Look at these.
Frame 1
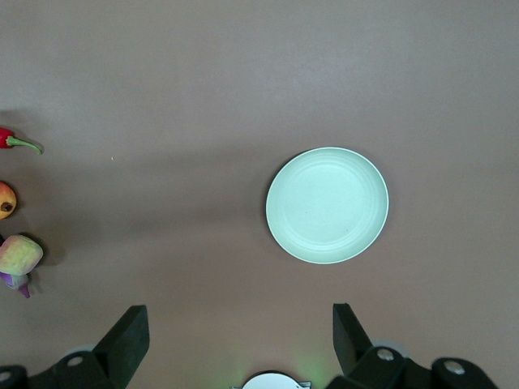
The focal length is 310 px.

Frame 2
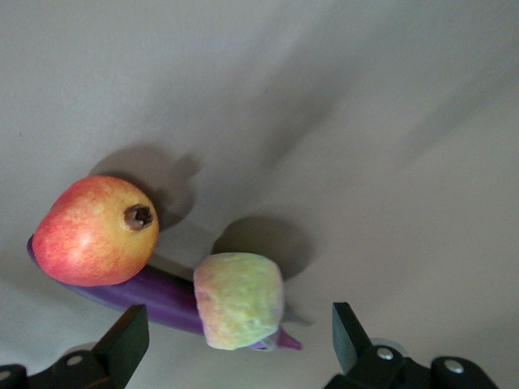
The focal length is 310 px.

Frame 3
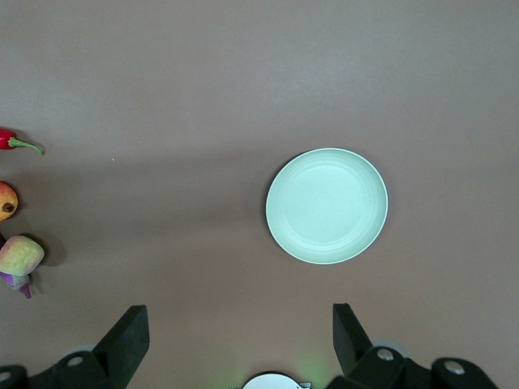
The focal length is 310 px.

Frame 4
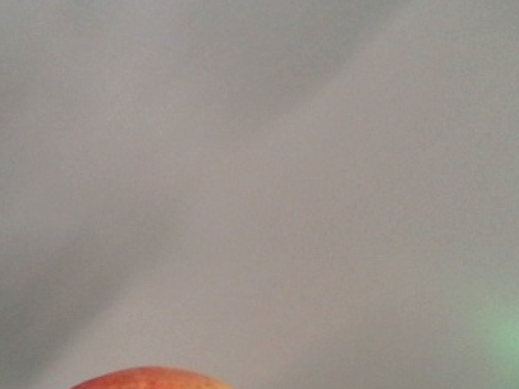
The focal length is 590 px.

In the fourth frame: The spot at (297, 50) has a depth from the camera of 290 mm.
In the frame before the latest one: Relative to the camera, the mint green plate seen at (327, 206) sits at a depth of 593 mm.
